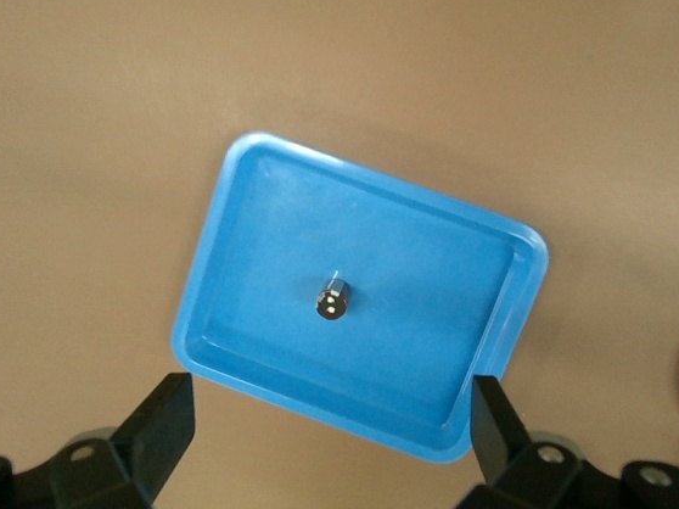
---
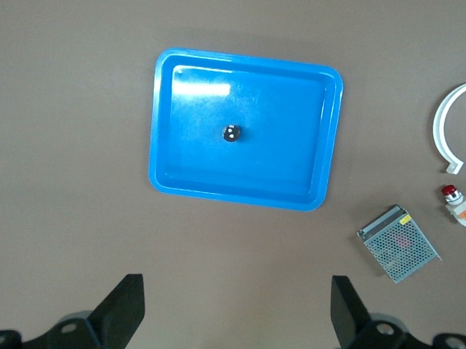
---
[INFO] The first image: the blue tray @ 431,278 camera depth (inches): 19.5
